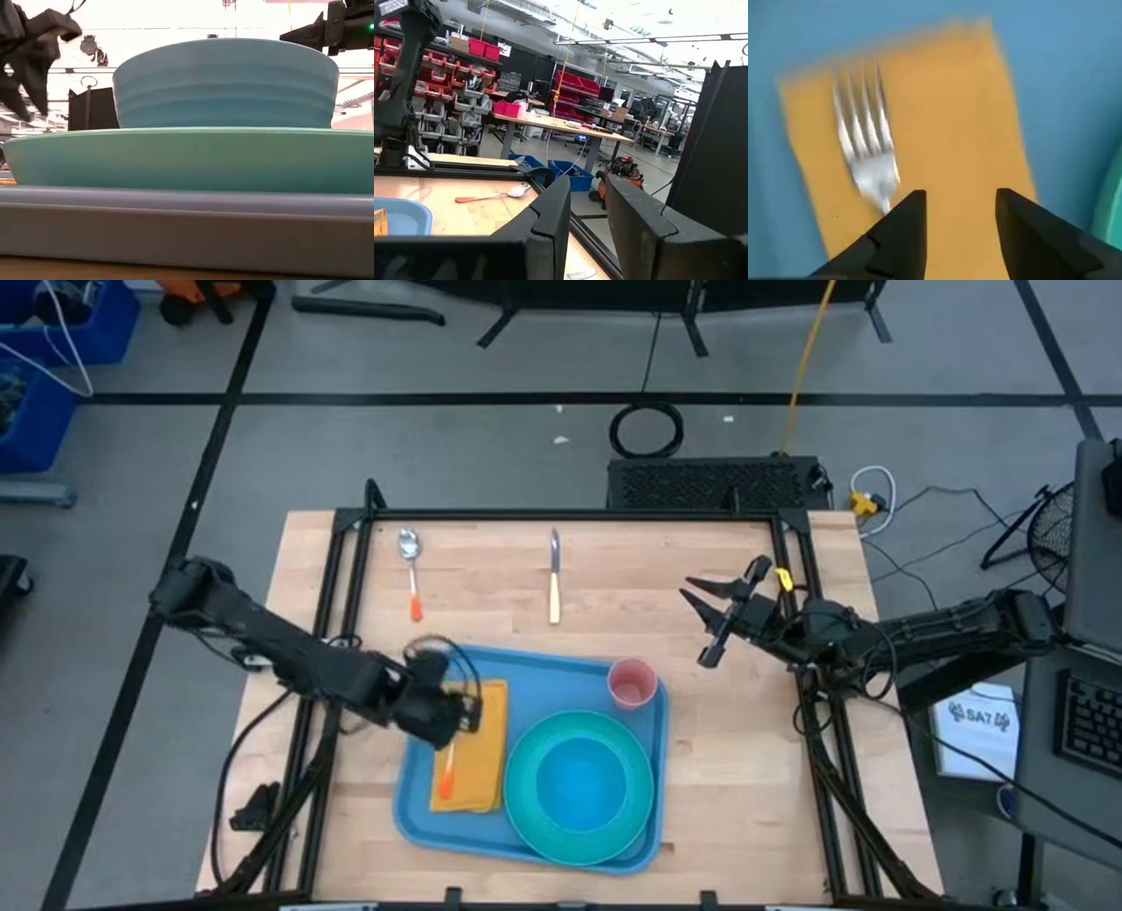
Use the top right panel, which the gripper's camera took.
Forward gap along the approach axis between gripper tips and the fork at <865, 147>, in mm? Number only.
67

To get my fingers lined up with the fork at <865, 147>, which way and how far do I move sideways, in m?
0.041 left

